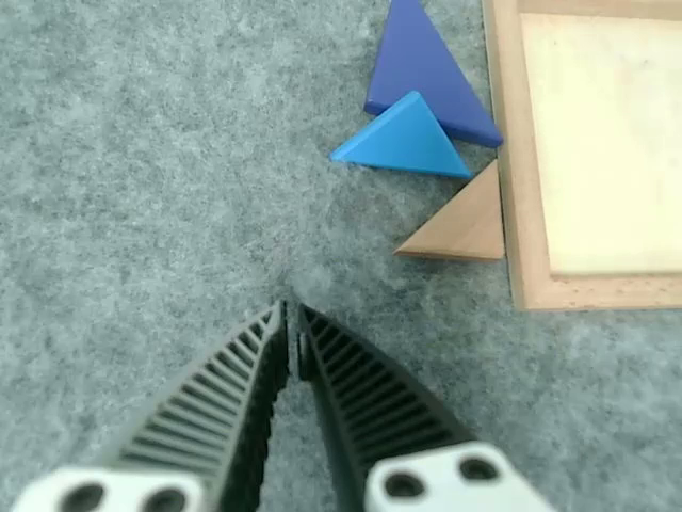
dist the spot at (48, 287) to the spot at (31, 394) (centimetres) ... 3.0
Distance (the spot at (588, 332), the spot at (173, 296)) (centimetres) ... 13.0
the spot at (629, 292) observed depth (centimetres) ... 15.2
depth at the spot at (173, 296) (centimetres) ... 14.4
